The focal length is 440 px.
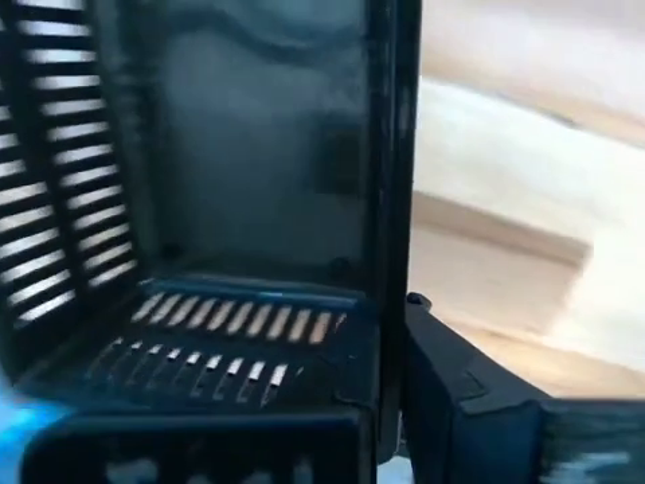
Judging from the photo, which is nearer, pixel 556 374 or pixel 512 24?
pixel 512 24

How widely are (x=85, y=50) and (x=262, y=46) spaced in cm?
5.9

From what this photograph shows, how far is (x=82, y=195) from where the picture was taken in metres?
0.150

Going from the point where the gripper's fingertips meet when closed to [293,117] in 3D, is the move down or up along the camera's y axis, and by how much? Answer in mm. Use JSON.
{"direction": "up", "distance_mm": 61}

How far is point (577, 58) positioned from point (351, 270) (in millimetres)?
105

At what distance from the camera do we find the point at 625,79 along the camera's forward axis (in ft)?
0.449

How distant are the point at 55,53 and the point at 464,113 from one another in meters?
0.131

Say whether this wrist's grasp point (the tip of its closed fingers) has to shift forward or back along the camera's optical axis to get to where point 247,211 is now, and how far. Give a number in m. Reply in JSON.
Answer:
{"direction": "forward", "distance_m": 0.056}

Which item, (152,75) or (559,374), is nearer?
(152,75)

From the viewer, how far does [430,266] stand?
0.164 metres

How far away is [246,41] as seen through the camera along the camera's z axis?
0.461 ft

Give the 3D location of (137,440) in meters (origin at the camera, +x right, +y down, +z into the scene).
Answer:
(-0.015, 0.016, 0.035)

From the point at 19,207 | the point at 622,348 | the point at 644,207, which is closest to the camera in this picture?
the point at 19,207

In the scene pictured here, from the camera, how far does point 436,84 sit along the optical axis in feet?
0.460

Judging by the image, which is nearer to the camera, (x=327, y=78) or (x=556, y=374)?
(x=327, y=78)

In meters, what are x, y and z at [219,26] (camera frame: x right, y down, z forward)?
(-0.032, -0.069, 0.140)

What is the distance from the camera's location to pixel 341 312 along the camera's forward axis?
0.163 metres

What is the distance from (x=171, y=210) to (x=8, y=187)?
0.167 ft

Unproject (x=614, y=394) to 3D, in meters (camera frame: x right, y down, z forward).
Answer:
(0.128, 0.067, 0.183)

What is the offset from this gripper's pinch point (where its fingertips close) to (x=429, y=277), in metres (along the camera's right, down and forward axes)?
(0.026, -0.005, 0.057)

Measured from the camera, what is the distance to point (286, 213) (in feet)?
0.534

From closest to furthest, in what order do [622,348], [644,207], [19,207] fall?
1. [19,207]
2. [644,207]
3. [622,348]

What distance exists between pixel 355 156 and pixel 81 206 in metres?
0.094

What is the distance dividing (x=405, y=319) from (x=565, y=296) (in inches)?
4.33

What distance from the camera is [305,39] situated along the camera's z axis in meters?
0.138

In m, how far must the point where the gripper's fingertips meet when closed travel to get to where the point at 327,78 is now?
0.081

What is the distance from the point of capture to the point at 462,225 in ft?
0.517
